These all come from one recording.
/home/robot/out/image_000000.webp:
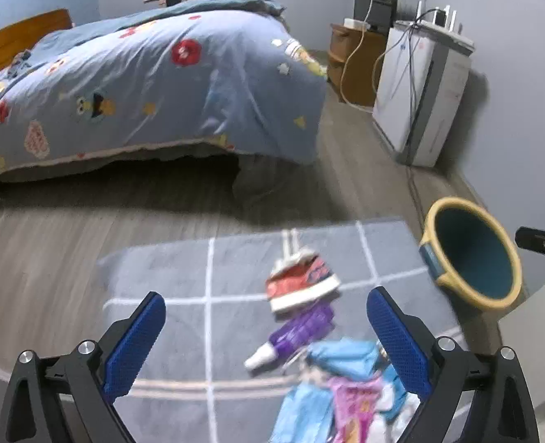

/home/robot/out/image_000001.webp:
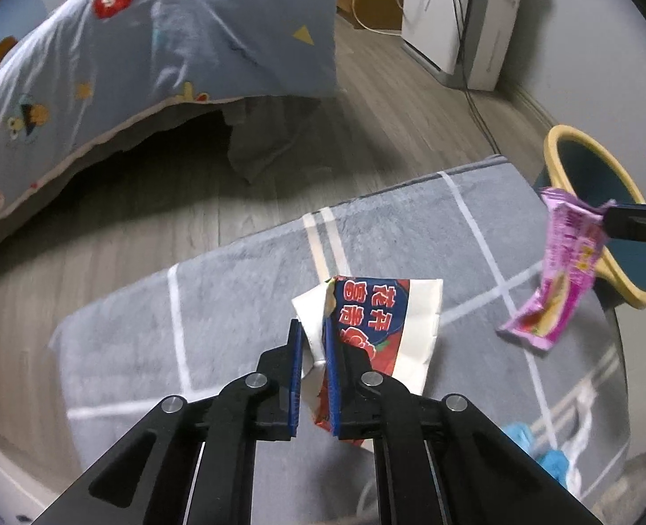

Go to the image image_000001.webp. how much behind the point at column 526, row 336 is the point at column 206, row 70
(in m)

0.138 meters

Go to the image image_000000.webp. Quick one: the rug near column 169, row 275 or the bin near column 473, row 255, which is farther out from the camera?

the bin

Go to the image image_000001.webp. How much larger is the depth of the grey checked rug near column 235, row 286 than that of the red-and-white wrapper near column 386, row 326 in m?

0.058 meters

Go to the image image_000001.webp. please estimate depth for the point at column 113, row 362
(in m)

0.166 meters

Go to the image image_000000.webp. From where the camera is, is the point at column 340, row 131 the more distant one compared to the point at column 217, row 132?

yes

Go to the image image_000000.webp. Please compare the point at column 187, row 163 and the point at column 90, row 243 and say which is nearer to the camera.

the point at column 90, row 243

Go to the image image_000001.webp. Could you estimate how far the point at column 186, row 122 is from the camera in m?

0.648 meters

